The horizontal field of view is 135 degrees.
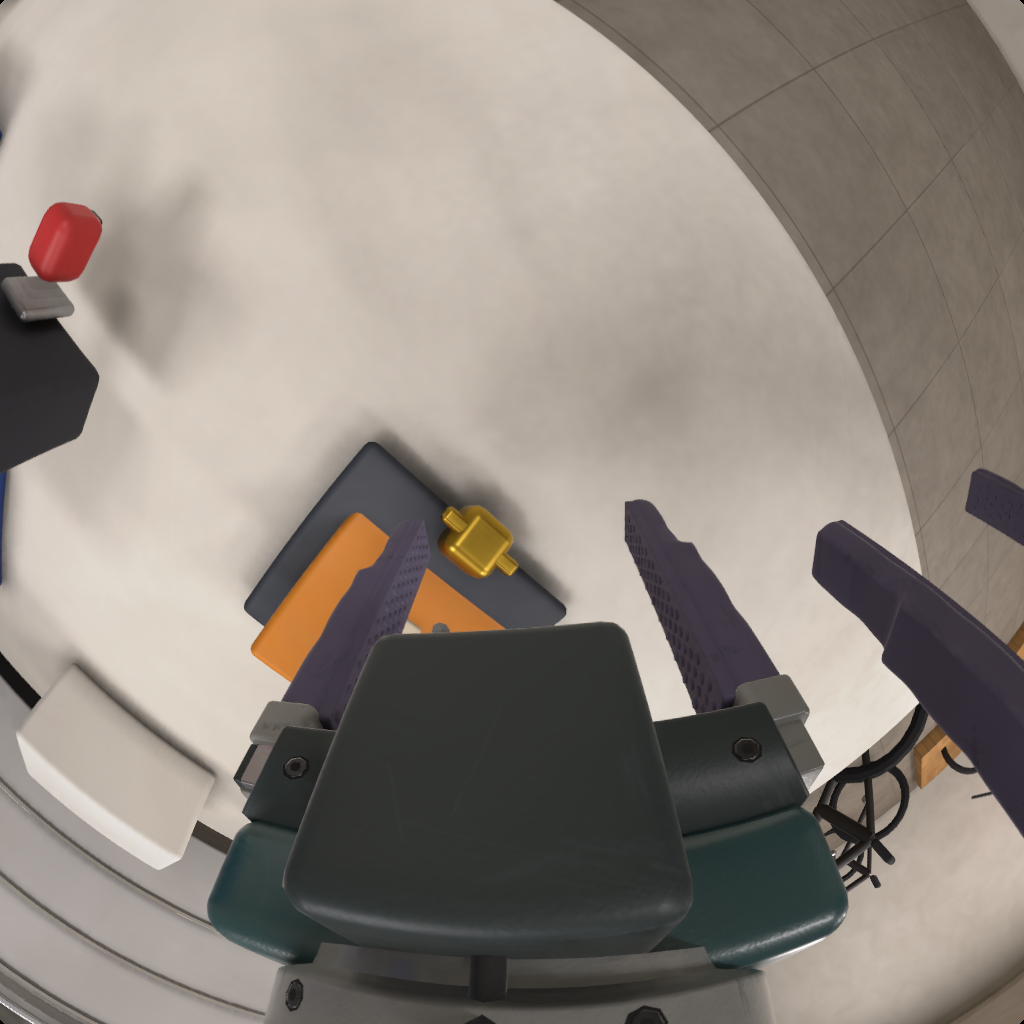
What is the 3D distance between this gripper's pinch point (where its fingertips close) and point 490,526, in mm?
77

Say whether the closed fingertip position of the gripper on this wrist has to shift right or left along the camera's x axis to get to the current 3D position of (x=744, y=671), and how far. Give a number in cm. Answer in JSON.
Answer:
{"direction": "right", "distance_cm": 4.1}

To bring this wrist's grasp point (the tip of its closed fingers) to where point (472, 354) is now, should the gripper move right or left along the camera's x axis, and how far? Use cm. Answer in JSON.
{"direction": "left", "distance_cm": 2.7}

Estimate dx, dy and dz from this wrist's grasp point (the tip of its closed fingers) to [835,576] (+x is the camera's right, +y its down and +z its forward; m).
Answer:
(0.080, 0.010, -0.077)

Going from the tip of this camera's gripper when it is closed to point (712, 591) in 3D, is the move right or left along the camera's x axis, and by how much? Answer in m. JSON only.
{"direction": "right", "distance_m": 0.046}

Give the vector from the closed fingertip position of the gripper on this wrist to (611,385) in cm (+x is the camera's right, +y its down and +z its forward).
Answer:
(5.3, -8.1, 7.5)

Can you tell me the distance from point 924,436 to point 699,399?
1800 millimetres

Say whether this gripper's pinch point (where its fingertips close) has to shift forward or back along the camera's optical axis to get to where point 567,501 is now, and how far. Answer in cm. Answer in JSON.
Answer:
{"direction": "forward", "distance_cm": 10.2}

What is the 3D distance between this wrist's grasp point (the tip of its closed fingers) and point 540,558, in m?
0.121

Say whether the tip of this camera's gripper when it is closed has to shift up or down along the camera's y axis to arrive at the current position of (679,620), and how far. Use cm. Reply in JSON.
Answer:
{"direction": "down", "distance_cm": 2.0}

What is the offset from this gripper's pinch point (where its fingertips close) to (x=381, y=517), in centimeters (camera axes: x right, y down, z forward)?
(-8.2, -0.4, 7.9)

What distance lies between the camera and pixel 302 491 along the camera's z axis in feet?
0.848

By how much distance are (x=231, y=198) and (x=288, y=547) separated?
230 millimetres

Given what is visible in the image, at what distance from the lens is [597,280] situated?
0.716ft

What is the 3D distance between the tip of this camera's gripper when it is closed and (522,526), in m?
0.108

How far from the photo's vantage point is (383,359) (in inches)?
9.06

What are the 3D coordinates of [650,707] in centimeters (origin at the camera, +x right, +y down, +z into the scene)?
(12.6, 17.8, 35.6)

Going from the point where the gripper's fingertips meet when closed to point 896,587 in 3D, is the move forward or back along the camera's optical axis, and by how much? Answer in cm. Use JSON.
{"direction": "back", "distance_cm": 9.9}

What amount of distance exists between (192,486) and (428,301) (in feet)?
0.685

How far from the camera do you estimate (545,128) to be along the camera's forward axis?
0.587ft
